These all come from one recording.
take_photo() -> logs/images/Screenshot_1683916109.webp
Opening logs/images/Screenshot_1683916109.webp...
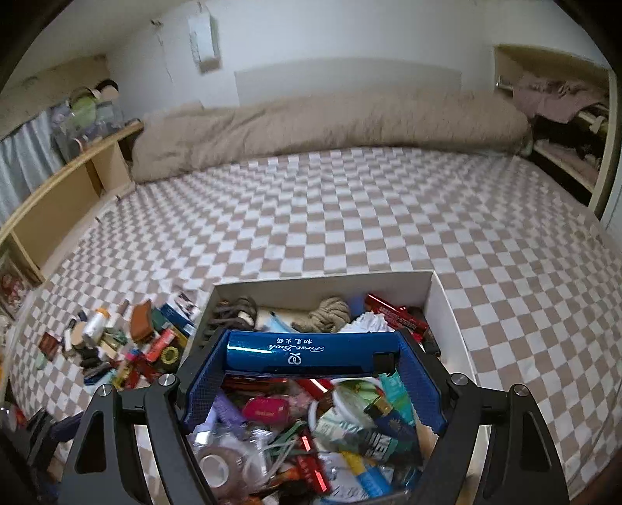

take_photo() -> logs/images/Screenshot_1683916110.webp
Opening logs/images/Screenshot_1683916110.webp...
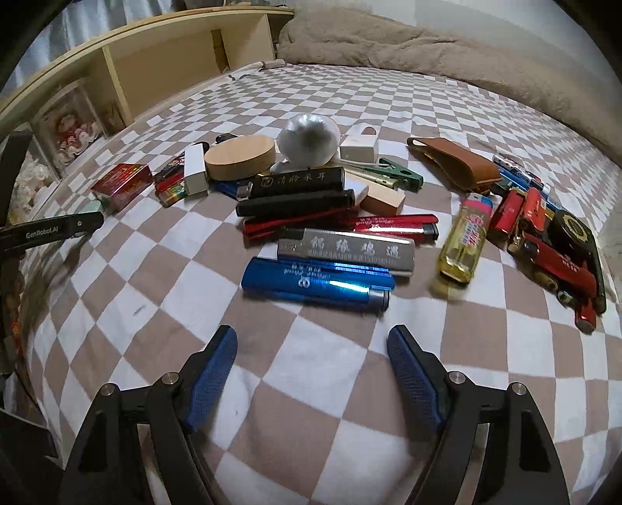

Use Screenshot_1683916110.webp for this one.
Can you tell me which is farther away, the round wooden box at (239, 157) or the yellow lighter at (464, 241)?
round wooden box
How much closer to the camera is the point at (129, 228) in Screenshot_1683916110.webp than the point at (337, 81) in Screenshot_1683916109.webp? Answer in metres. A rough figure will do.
0.71
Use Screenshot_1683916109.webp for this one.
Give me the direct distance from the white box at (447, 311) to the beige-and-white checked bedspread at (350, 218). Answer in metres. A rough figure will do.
0.35
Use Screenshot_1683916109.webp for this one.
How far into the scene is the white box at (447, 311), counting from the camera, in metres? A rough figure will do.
0.21
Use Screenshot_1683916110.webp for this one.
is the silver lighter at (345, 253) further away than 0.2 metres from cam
Nope
